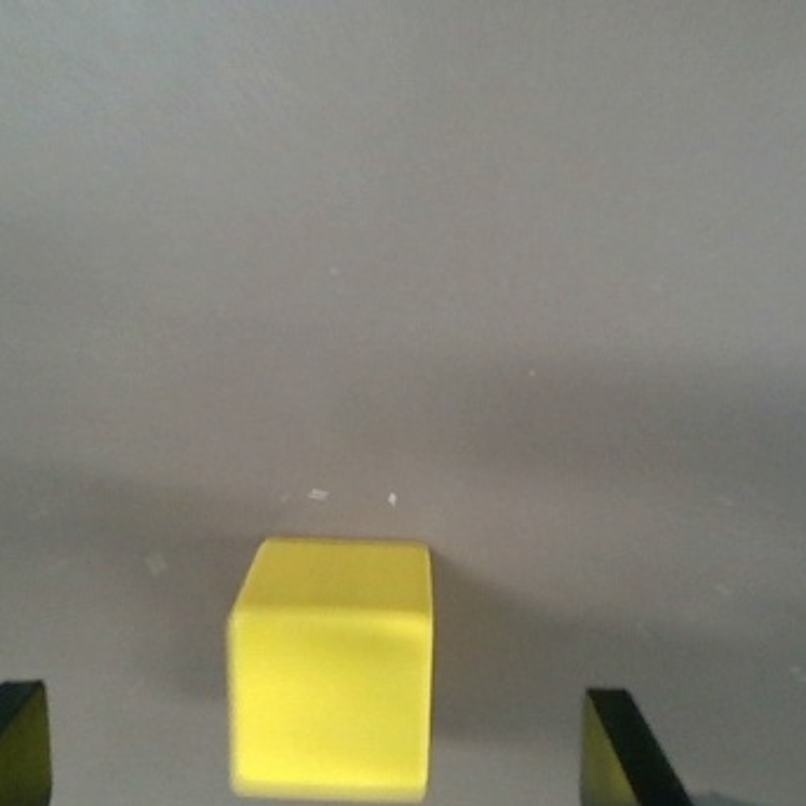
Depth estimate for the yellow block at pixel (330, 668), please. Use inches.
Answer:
Its depth is about 9.0 inches.
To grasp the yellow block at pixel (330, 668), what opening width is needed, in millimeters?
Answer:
Just about 51 millimeters.
